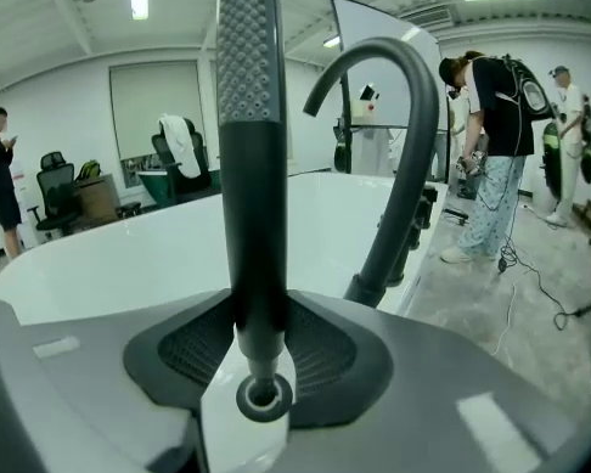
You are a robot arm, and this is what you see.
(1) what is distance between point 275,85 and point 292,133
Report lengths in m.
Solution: 3.981 m
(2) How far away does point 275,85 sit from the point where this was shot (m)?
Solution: 0.057 m
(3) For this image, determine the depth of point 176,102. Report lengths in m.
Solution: 2.103 m
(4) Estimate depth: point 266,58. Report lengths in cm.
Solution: 5.2 cm
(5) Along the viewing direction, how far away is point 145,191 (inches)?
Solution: 88.6 in
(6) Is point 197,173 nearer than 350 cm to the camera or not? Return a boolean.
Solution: True
